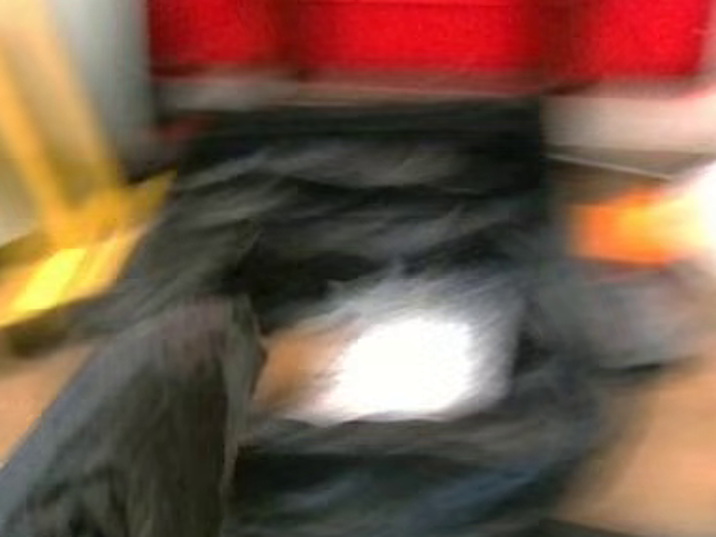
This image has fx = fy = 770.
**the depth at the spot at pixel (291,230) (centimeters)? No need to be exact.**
Looks like 87 cm.

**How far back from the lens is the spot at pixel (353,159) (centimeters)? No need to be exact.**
Close to 84 cm.

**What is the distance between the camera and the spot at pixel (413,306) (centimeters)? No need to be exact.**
Around 82 cm.

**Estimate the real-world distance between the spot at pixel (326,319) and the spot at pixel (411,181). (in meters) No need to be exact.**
Estimated: 0.17 m.

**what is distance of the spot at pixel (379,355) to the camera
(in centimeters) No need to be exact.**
The spot at pixel (379,355) sits about 80 cm away.

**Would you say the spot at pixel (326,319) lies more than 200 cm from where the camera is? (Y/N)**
N

